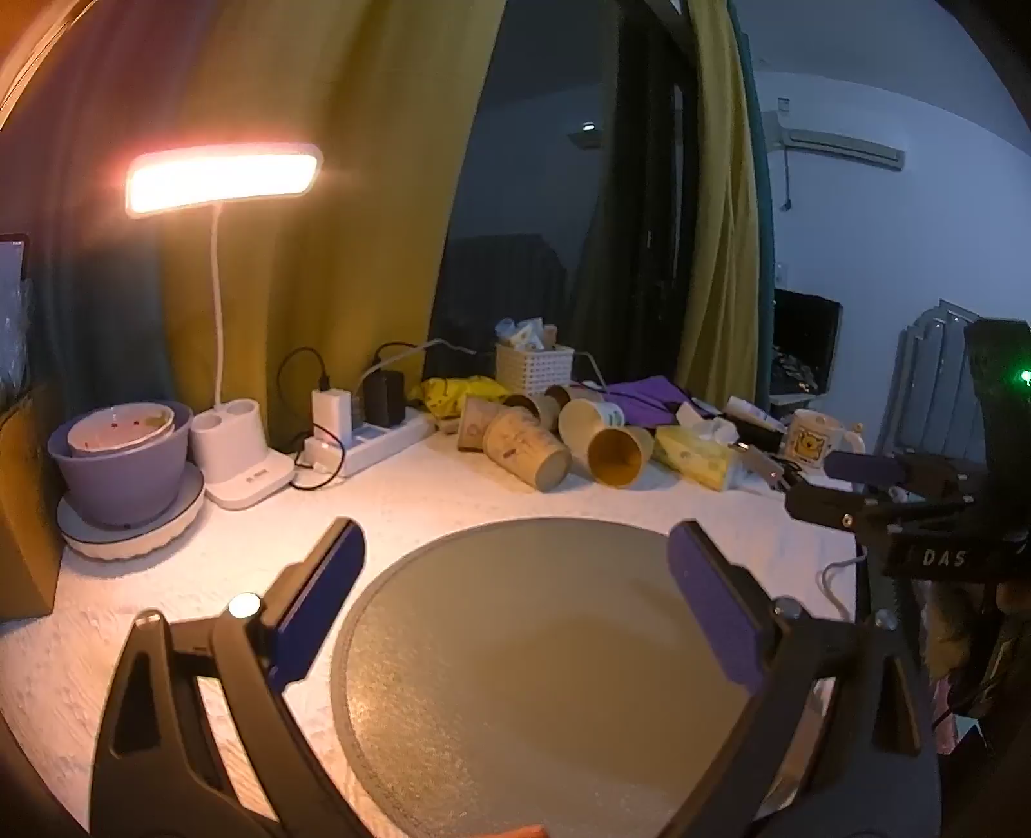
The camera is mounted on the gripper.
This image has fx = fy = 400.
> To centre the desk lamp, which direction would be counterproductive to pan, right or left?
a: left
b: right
b
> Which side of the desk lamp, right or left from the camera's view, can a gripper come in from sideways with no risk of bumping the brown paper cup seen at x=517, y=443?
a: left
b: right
a
